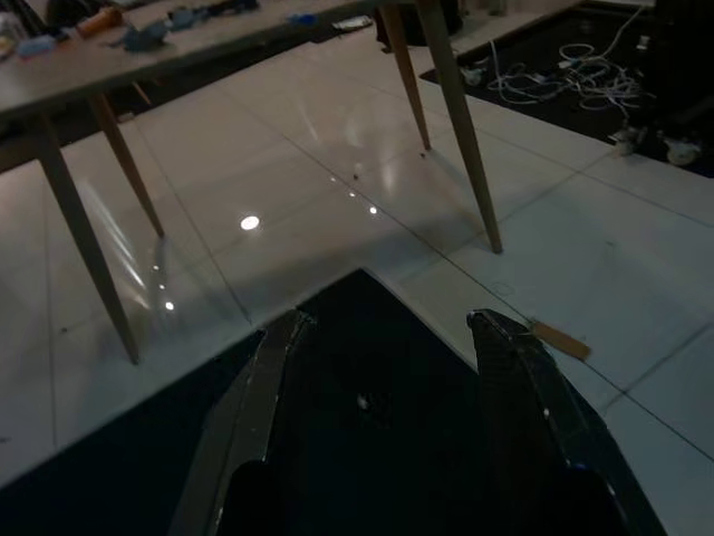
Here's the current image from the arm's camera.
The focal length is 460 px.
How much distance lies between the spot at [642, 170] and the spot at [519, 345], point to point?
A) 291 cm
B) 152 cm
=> B) 152 cm
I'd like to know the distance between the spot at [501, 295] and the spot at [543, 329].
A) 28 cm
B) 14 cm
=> B) 14 cm
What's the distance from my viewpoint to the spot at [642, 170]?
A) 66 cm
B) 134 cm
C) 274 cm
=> B) 134 cm
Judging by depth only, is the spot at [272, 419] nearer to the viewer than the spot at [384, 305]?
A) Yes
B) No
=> A) Yes
